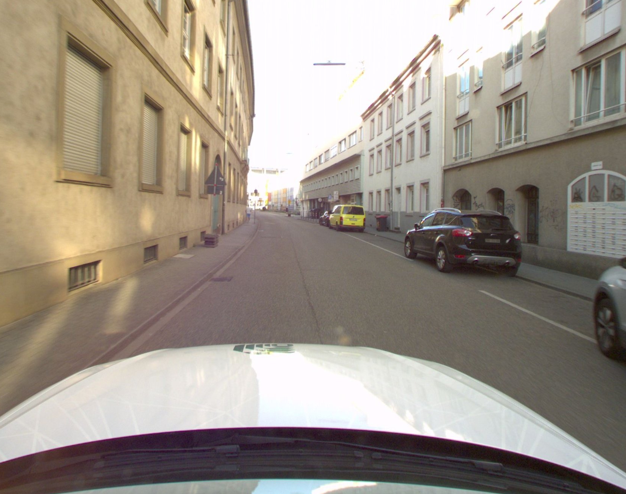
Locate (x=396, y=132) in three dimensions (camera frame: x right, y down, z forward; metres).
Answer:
(5.36, -7.57, 24.73)

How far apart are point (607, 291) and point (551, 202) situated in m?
7.52

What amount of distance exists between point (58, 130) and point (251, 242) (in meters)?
11.5

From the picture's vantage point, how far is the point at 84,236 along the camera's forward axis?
5591 millimetres

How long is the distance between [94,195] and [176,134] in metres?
4.95

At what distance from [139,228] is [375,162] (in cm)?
2456

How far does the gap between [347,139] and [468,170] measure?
955 inches

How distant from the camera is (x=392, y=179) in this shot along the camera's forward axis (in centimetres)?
2554

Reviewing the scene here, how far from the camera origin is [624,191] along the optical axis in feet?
29.1

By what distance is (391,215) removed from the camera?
25793mm

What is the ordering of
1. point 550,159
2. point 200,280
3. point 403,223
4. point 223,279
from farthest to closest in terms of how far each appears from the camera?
point 403,223, point 550,159, point 223,279, point 200,280

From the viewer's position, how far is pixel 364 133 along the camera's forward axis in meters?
33.1

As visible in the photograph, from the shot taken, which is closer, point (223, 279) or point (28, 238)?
point (28, 238)

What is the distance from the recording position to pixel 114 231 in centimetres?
665

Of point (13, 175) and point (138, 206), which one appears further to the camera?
point (138, 206)

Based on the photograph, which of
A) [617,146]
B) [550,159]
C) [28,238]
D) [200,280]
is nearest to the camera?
[28,238]

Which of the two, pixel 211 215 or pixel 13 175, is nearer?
pixel 13 175

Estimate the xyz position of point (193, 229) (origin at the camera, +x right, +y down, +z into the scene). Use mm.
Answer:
(-4333, -603, 12564)

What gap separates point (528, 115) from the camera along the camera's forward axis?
11866mm

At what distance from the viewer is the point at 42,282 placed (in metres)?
4.63

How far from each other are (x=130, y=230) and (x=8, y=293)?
3409 millimetres

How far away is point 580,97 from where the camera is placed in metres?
10.1

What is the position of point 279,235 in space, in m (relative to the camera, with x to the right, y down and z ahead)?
(-1.95, -0.64, 19.78)
